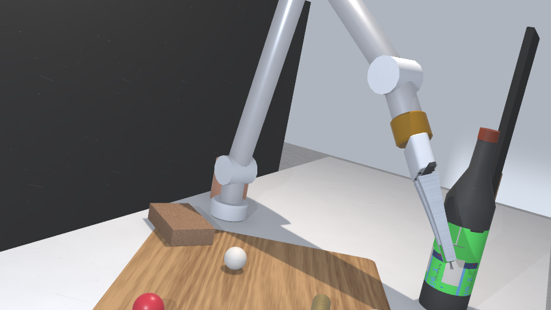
Next, the distance between the box at x=180, y=224 and the ball at x=235, y=258. I need it in cm. Number only.

14

For this image, determine the depth of the bottle at x=466, y=234. I need it in cm. Number only.

85

From where the camera sits, does the box at x=180, y=224 lie nearer than the point at x=162, y=303?

Nope.

closest to cam between the point at x=439, y=231 and the point at x=112, y=151?

point at x=439, y=231

